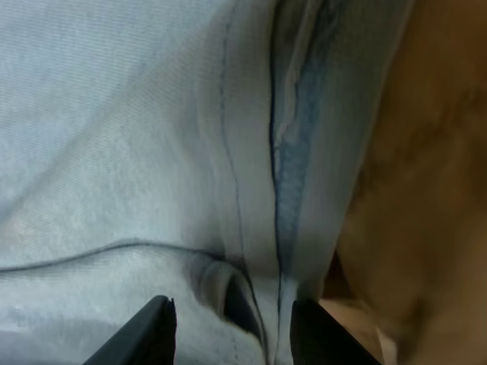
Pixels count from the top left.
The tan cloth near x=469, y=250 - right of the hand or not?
Yes.
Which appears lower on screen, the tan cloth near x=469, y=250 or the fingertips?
The fingertips.
